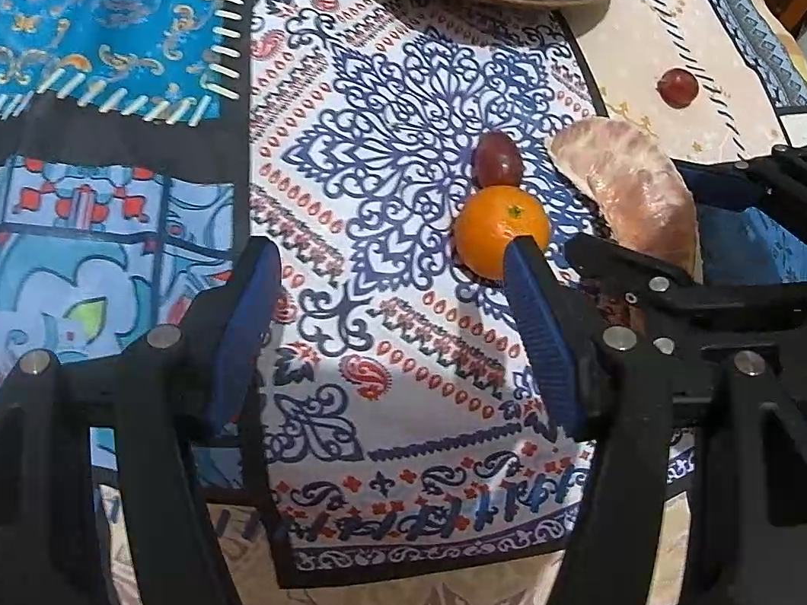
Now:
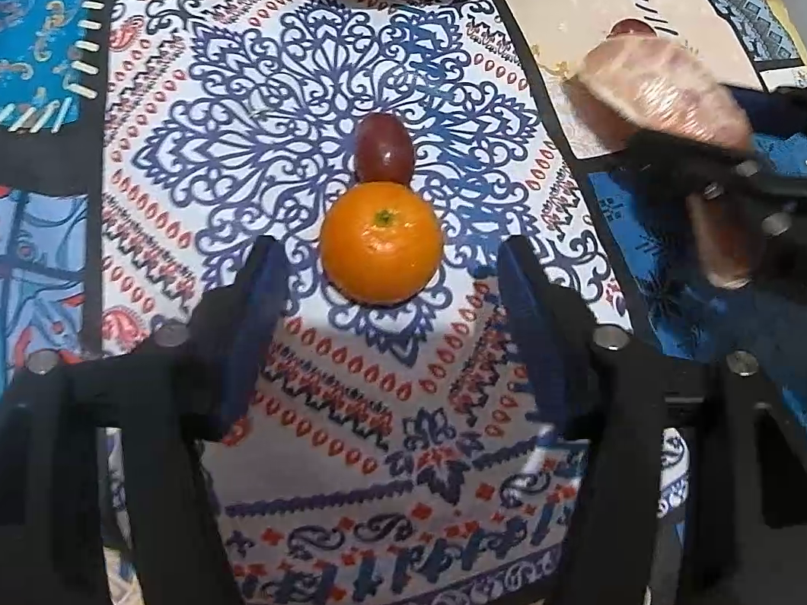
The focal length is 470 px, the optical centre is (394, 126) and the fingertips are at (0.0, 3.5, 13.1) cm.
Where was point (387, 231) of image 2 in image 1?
[518, 221]
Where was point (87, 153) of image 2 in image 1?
[233, 147]
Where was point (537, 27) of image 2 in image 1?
[603, 72]
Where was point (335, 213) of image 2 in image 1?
[470, 207]
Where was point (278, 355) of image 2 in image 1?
[415, 321]
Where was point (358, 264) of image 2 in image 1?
[494, 247]
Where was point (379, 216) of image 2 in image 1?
[511, 210]
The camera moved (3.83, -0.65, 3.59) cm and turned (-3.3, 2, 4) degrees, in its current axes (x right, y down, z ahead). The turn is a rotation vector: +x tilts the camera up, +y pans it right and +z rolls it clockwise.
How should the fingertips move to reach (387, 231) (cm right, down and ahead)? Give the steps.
Match in image 1: (518, 221)
Lens distortion: small
With the camera's turn undone = (518, 221) rotated by (3.3, -2, -4) degrees = (505, 184)
Shift in x = 505 - 387 = 118 px
Pixels from centre = 505 - 394 = 111 px
Depth = (focal length * move right - pixels from centre * move ahead) / shift = (470 * 3.83 - 111 * 3.59) / 118 = (1800.1 - 398.49) / 118 = 1401.61 / 118 = 11.9 cm
Right of the camera = (x - centre x) * depth / focal length = (387 - 394) * 11.9 / 470 = -0.2 cm
Down from the camera = (y - centre y) * depth / focal length = (231 - 126) * 11.9 / 470 = 2.7 cm
From the fingertips = (right, down, depth) - fingertips = (-0.2, 2.7, 11.9) - (0.0, 3.5, 13.1) = (-0.2, -0.8, -1.2) cm
Would closing now pinch that exact spot? maybe
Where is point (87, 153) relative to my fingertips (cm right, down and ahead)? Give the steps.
Match in image 1: (233, 147)
Lens distortion: too large to triangulate
Depth: about 13.8 cm
Right of the camera: about -10.7 cm
Down from the camera: about 0.9 cm
From the fingertips = (right, down, depth) - fingertips = (-10.7, 0.9, 13.8) - (0.0, 3.5, 13.1) = (-10.7, -2.6, 0.7) cm
Would closing now pinch that exact spot? no
